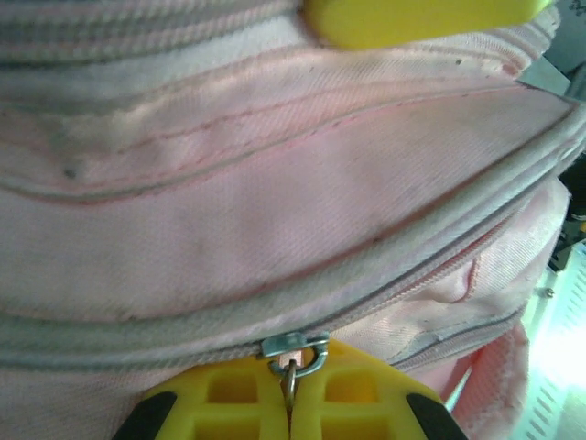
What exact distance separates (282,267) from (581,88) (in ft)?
2.183

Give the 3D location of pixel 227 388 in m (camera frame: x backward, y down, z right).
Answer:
(-0.072, 0.033, -0.012)

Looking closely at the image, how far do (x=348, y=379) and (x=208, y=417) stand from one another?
0.094ft

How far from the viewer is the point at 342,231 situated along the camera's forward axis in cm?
7.1

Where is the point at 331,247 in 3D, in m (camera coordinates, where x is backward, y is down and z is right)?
(-0.070, 0.005, 0.009)

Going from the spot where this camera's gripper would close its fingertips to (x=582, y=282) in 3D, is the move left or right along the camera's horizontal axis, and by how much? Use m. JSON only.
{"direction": "right", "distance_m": 0.323}

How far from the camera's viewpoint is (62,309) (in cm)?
6.1

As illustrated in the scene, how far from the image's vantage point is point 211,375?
0.232 feet

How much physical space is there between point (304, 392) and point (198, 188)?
0.142 ft

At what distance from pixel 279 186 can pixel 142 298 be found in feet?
0.108

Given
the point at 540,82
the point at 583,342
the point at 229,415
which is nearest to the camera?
the point at 229,415

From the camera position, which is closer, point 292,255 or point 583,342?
point 292,255

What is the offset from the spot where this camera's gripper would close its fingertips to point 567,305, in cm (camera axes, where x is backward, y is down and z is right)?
(-27.5, 5.1, 28.9)

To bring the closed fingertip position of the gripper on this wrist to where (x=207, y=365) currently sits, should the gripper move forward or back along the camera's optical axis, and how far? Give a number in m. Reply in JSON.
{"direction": "back", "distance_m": 0.019}

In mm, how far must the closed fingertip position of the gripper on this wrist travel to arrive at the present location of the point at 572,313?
406

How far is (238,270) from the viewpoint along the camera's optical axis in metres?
0.065

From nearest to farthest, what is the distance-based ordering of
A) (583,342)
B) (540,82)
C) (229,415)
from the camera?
(229,415), (583,342), (540,82)

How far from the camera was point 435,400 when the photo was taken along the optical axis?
6.3cm

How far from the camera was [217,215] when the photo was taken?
6.9cm

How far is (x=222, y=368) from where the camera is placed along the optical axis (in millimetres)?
73

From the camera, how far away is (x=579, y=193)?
39.0 centimetres

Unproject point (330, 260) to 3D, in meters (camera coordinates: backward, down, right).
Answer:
(-0.069, 0.007, 0.008)

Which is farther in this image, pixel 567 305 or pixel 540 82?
pixel 540 82

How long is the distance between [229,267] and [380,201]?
1.30 inches

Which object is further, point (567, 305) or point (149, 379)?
point (567, 305)

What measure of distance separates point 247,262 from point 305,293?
12 millimetres

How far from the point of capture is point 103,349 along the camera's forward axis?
0.060m
